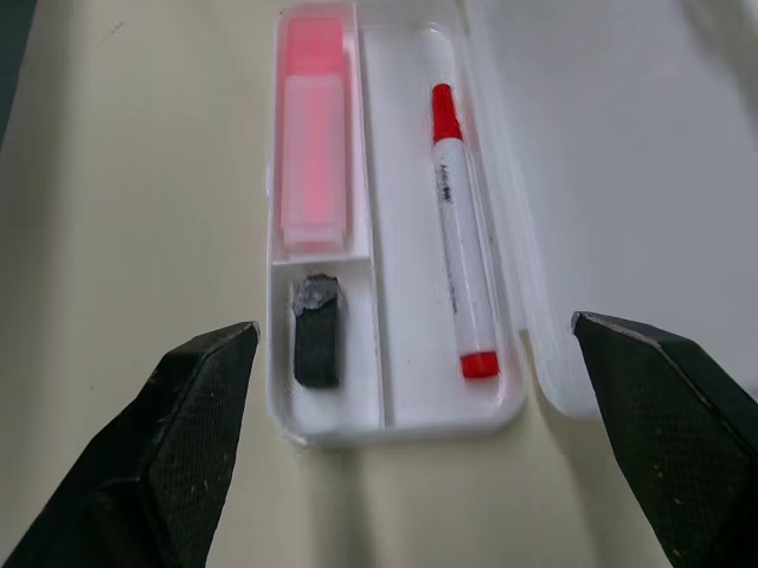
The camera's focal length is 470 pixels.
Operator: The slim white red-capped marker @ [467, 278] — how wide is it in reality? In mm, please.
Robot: 13
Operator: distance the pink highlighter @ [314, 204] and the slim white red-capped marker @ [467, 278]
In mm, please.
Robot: 66
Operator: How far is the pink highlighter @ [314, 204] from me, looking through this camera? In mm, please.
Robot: 186
